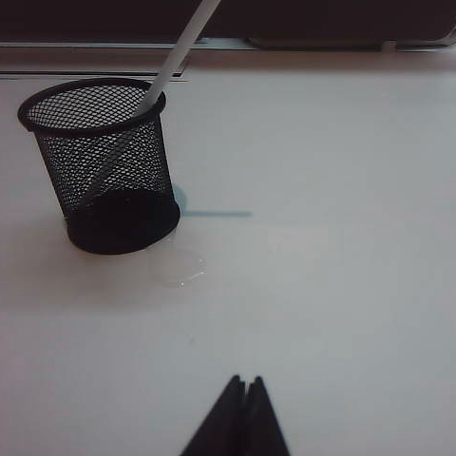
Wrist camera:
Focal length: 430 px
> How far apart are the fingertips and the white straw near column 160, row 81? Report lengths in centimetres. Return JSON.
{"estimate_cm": 22.4}
